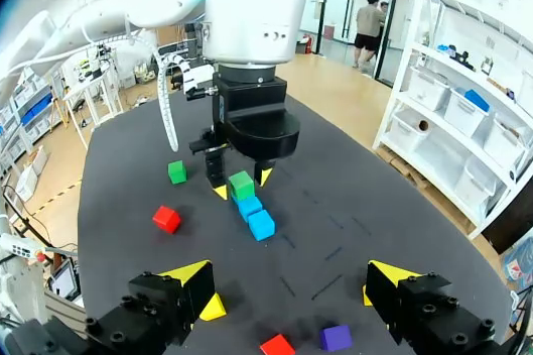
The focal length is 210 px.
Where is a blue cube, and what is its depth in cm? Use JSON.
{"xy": [261, 222], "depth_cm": 30.2}
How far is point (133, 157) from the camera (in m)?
0.41
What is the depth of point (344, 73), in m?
2.97
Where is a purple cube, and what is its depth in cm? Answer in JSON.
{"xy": [335, 338], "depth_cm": 20.2}
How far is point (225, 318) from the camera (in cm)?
23.1
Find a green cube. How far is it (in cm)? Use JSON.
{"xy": [243, 189], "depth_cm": 30.9}
